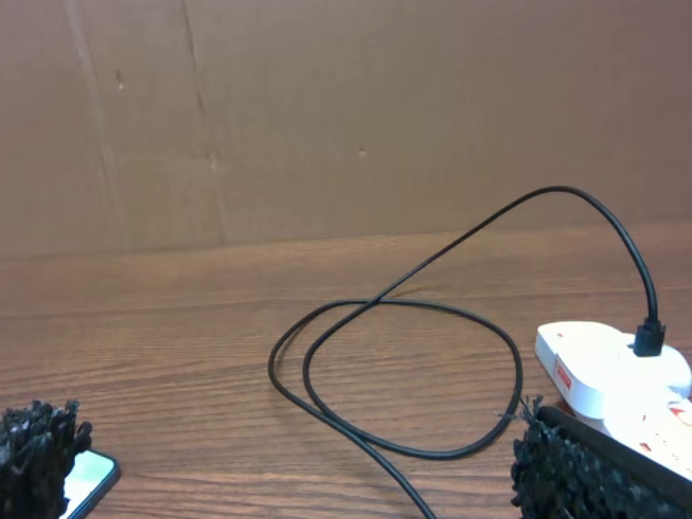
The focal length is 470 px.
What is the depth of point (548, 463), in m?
0.09
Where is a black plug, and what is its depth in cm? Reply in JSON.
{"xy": [649, 333], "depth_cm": 27.3}
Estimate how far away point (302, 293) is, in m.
0.50
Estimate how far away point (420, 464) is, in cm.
29.6
